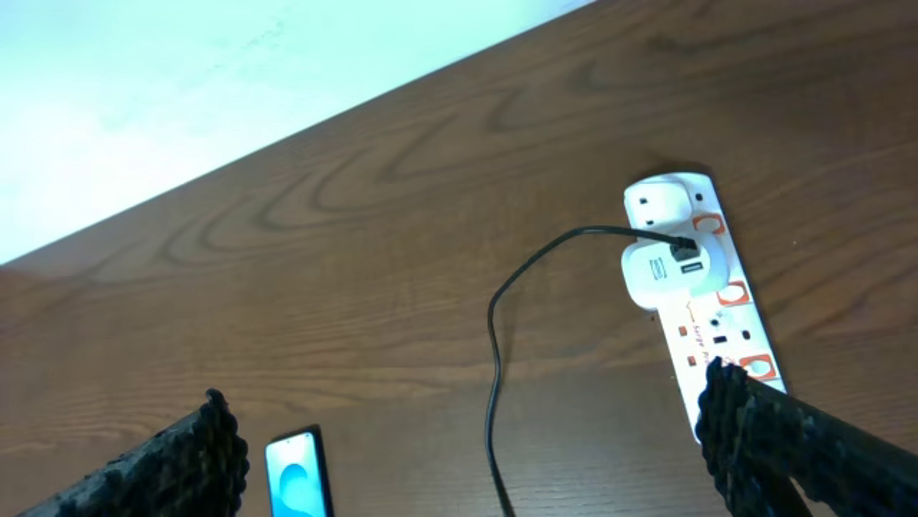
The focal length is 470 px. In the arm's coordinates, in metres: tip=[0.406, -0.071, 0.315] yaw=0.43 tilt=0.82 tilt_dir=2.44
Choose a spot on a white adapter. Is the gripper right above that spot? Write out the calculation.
White adapter: at (686, 285)
Spot straight below the gripper: (621, 406)
Offset right in the picture ≈ 0.057 m
Offset up in the picture ≈ 0.081 m
Picture right, in the arm's axes = (cos(yaw), sin(yaw)) = (cos(0.43), sin(0.43)) = (0.909, 0.417)
Picture up, in the arm's axes = (-sin(yaw), cos(yaw)) = (-0.417, 0.909)
Move = offset right · picture right + offset up · picture up = 0.057 · (0.909, 0.417) + 0.081 · (-0.417, 0.909) = (0.018, 0.097) m
Target = tip + move = (0.406, -0.071) + (0.018, 0.097) = (0.424, 0.026) m
Distance to move = √(0.018² + 0.097²) = 0.099 m
Lined up (within 0.02 m)? 0.099 ≥ 0.02, so no
